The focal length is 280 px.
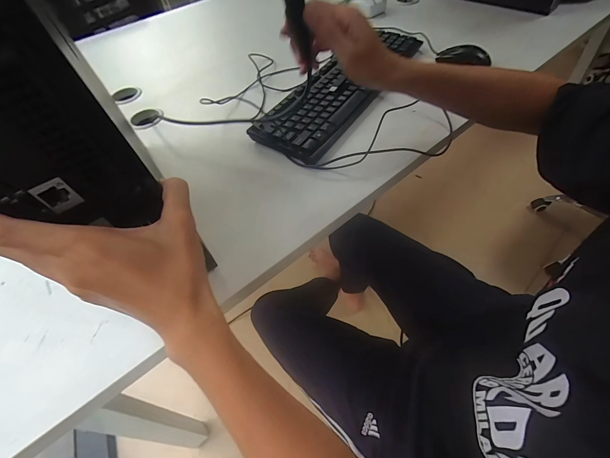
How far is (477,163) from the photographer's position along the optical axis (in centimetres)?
121.4

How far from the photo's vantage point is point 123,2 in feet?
2.93

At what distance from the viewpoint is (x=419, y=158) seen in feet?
1.43

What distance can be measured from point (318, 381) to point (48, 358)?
422 mm

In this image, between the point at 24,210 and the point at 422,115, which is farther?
the point at 422,115

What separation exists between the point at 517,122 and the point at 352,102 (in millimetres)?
245

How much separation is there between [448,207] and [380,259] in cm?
88.5

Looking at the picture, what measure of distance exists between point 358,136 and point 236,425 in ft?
1.32

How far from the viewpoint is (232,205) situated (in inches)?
16.60

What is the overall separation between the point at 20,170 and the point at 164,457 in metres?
0.96

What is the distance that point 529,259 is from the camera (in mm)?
1097

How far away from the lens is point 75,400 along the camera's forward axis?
0.27 meters

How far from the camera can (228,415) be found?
219 millimetres

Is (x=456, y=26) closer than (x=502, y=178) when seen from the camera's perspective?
Yes

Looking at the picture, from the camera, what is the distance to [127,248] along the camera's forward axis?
191mm

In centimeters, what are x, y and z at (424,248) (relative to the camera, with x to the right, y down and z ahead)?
(26.5, 4.4, 61.7)

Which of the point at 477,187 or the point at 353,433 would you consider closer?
the point at 353,433

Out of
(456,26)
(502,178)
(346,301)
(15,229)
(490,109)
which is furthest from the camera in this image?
(502,178)

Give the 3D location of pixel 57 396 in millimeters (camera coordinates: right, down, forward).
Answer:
(-243, 164, 275)

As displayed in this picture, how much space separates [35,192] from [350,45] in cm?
31.4

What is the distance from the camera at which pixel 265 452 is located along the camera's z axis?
219mm

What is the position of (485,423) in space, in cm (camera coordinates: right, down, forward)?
(15.9, 17.1, 24.6)

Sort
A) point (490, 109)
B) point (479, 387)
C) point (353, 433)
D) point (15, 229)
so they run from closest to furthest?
1. point (15, 229)
2. point (479, 387)
3. point (490, 109)
4. point (353, 433)
